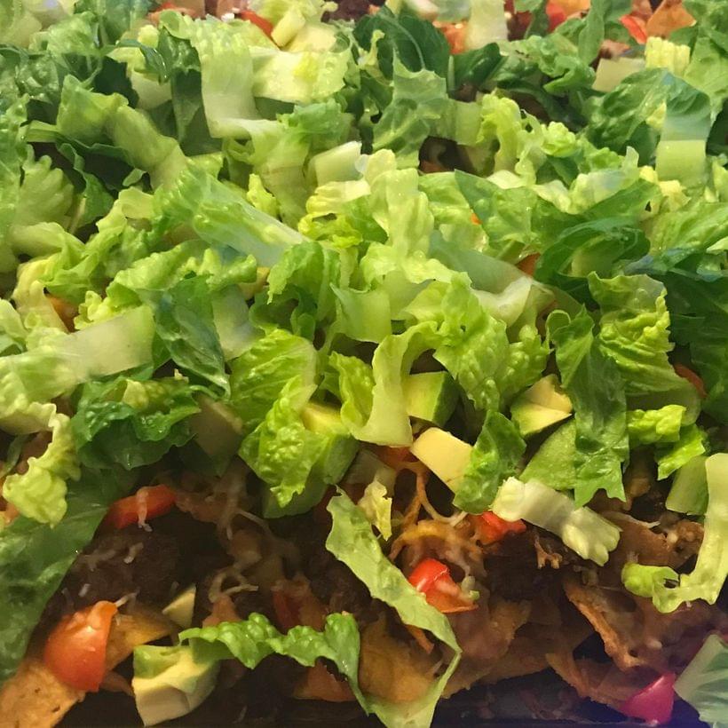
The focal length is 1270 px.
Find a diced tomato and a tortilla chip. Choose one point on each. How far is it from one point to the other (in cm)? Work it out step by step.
Diced tomato: at (81, 646), depth ~ 28.9 cm
Tortilla chip: at (538, 648), depth ~ 31.0 cm
Gap across the image ~ 10.7 cm
Depth gap = 31.0 - 28.9 = 2.1 cm
Distance = sqrt(gap across the image**2 + depth gap**2) = sqrt(10.7**2 + 2.1**2) = 10.9 cm
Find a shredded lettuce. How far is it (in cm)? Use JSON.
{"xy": [557, 518], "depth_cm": 29.5}
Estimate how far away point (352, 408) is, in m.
0.295
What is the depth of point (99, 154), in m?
0.337
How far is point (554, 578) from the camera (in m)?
0.303
